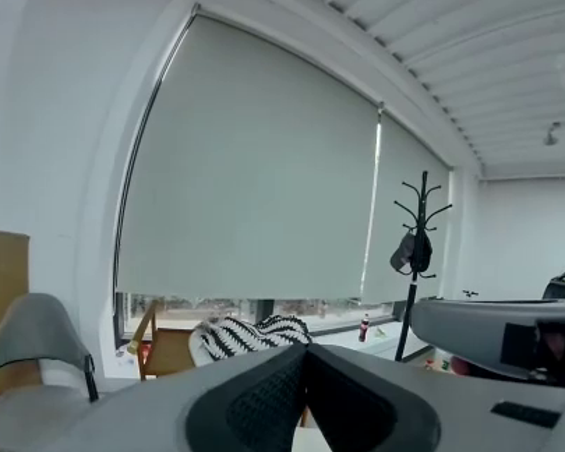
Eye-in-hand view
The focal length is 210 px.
3D distance between the point at (276,230) and the point at (335,283): 0.66 m.
the point at (243,328) camera distance: 0.79 m.
range to the point at (335,283): 1.60 m.
true distance the point at (152,353) to the point at (243,328): 0.37 m.
nearest to cam (the point at (276,230)|the point at (477,283)): The point at (276,230).
camera-nearest of the point at (152,353) and the point at (491,177): The point at (152,353).
camera depth of the point at (177,177): 1.13 m.
